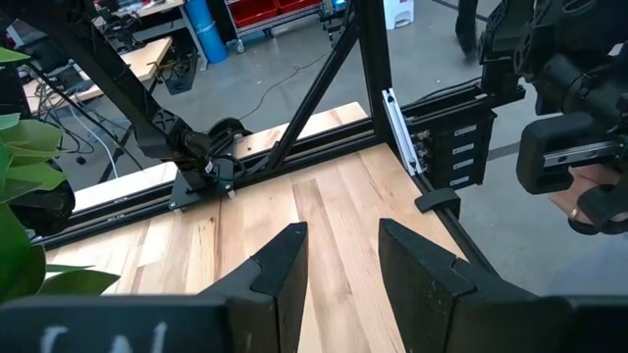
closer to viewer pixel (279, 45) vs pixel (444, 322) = pixel (444, 322)
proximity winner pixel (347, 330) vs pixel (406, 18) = pixel (347, 330)
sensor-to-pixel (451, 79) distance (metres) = 2.35
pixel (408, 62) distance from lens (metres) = 2.74
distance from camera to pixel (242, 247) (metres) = 0.49
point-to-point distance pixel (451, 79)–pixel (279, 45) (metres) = 2.33
